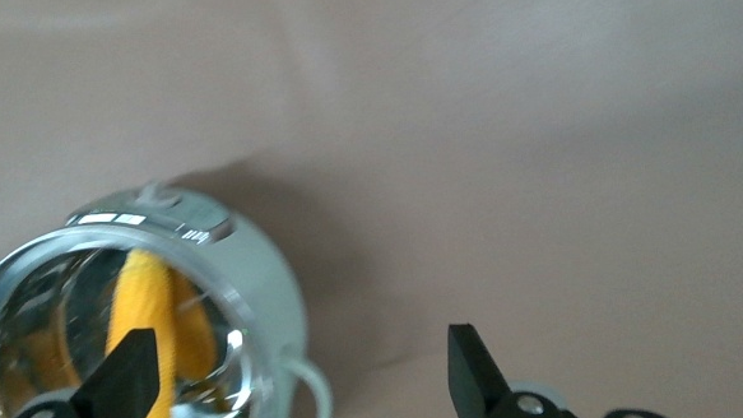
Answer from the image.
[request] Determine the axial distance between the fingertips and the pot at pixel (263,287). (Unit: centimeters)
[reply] ~19.7 centimeters
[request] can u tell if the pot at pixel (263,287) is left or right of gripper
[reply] left
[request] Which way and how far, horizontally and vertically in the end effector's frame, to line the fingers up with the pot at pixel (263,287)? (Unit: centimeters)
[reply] 4.3 centimeters left and 6.3 centimeters down
